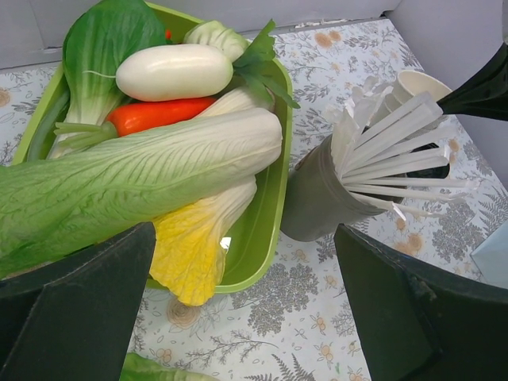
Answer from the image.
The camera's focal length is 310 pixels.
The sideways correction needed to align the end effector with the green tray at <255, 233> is 10 millimeters right.
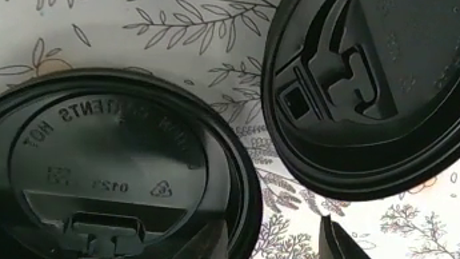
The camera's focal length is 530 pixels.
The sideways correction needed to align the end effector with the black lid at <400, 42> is 40 millimeters right.
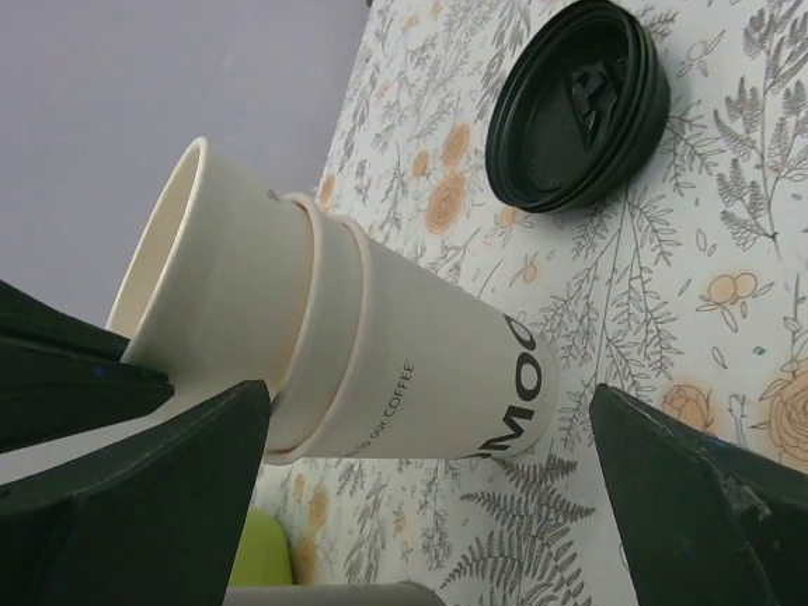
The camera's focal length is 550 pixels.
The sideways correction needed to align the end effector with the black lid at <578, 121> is 62 millimeters right.
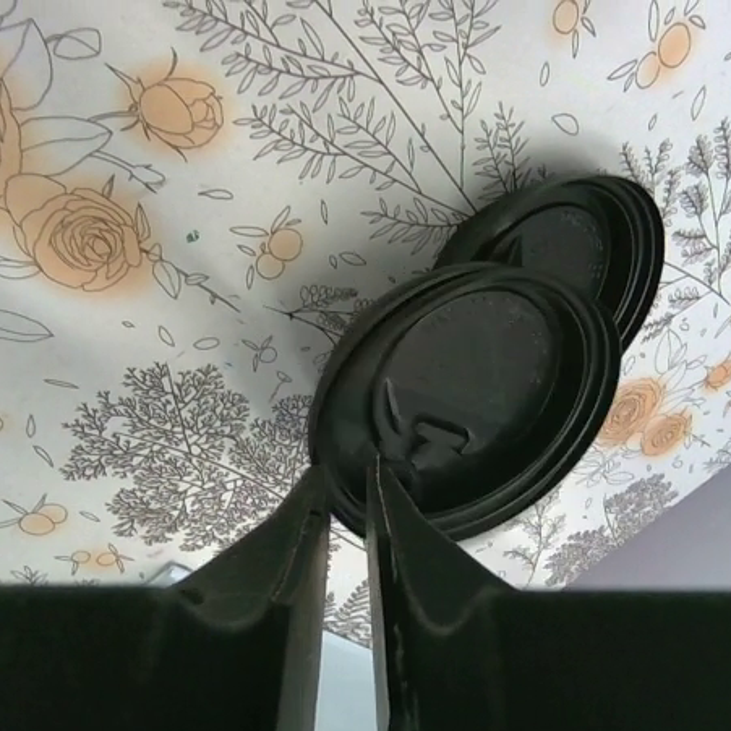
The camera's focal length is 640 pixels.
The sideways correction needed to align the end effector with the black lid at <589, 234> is 76 millimeters right.
